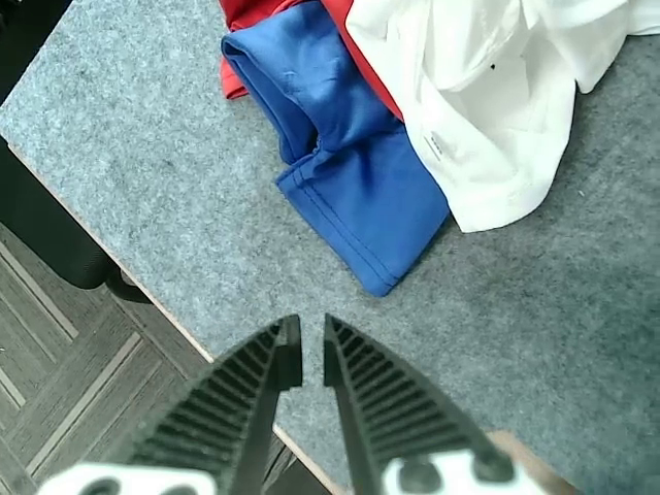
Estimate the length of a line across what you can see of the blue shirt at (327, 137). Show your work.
Actual size ≈ 14.9 cm
Edge pixels: (253, 27), (413, 263)
Size in pixels = √((413 − 253)² + (263 − 27)²) = 285 px
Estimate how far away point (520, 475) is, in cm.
7.3
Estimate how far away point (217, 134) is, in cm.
32.1
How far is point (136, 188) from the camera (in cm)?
33.6
